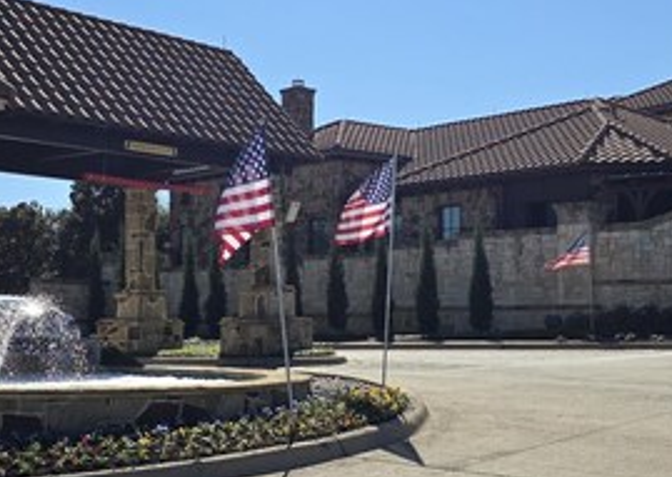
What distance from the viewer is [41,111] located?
57.9ft

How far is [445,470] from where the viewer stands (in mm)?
10041

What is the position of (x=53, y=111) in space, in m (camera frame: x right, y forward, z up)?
(-4.45, 17.89, 2.02)

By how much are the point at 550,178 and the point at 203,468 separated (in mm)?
30386

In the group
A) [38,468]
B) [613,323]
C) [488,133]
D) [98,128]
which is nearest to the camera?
[38,468]

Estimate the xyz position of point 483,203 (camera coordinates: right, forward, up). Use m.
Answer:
(5.04, 41.27, 1.22)

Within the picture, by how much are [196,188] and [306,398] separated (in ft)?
34.6

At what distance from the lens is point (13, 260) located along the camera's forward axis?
56.7 m

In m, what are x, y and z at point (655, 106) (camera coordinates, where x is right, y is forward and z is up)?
(13.40, 51.34, 5.62)

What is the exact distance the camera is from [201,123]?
2102 centimetres

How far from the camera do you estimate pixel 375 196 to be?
14564 mm

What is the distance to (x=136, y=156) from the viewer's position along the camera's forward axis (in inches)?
781

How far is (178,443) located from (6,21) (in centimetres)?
1200

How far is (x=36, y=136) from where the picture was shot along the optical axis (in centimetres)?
1807

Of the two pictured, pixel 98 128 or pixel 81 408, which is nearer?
pixel 81 408

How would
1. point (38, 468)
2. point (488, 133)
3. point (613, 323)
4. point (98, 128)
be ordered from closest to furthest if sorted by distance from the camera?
1. point (38, 468)
2. point (98, 128)
3. point (613, 323)
4. point (488, 133)

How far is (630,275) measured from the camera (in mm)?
33820

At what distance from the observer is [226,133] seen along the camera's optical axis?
838 inches

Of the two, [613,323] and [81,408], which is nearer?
[81,408]

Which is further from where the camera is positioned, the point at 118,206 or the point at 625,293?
the point at 118,206

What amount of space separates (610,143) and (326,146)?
1164 cm

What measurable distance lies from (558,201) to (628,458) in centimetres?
2869

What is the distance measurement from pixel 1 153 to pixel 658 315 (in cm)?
1934
